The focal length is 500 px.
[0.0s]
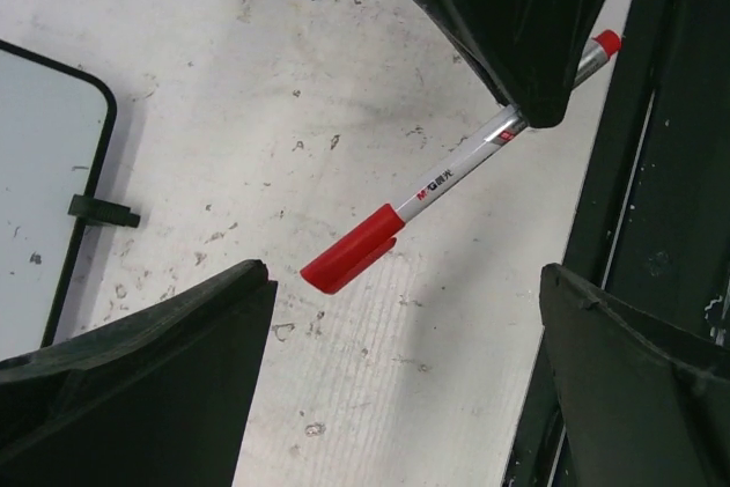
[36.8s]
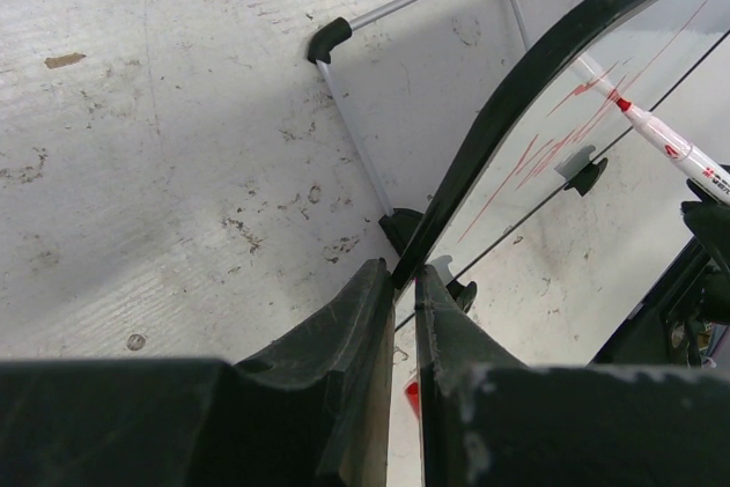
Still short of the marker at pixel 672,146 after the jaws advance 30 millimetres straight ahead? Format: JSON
{"value": true}
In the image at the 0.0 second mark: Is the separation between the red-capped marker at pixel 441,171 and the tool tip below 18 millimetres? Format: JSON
{"value": false}
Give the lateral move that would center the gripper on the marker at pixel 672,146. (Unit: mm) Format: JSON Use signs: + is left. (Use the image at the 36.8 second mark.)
{"left_mm": -96}
